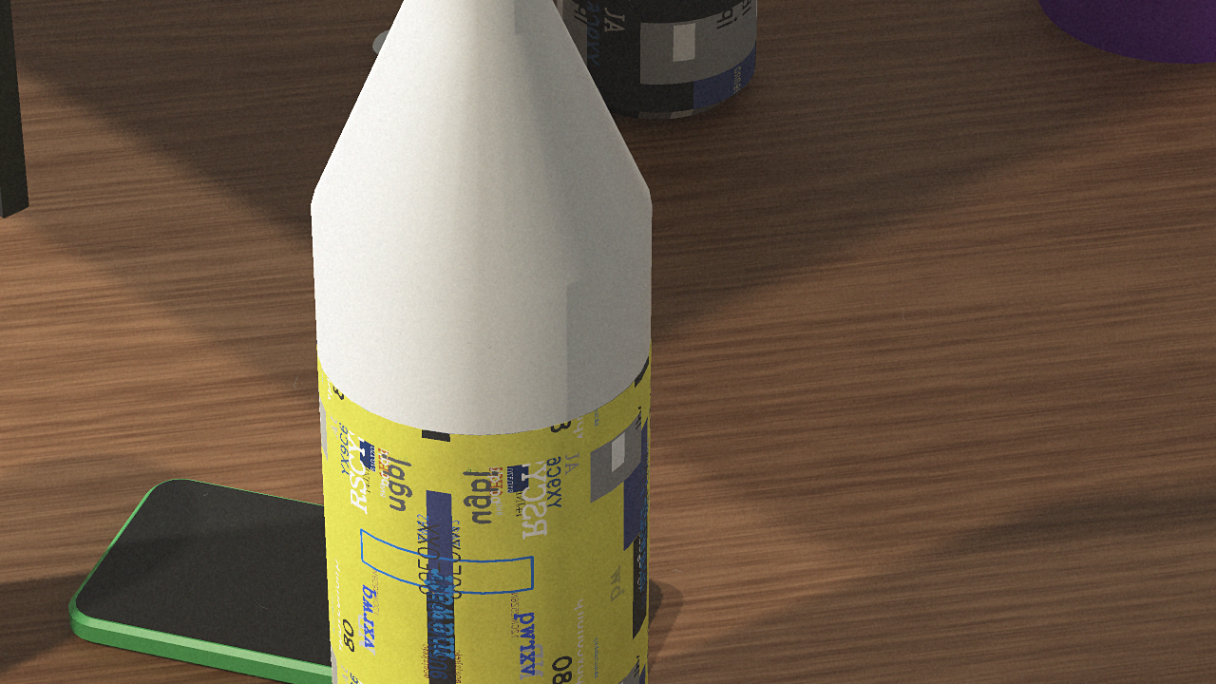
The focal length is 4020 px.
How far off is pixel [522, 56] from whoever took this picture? 0.86 meters
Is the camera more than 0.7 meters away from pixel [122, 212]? yep
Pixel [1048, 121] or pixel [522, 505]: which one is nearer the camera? pixel [522, 505]
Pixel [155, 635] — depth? 1.06 meters
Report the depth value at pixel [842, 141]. 1.28 meters
